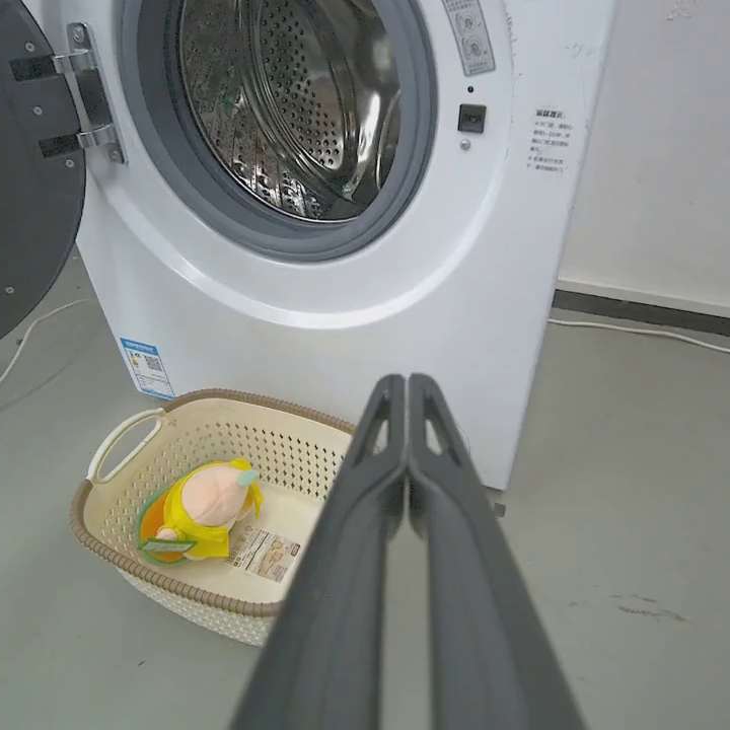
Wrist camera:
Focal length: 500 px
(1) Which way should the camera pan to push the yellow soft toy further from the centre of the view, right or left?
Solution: Right
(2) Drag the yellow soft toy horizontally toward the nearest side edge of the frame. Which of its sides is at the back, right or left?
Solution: Right
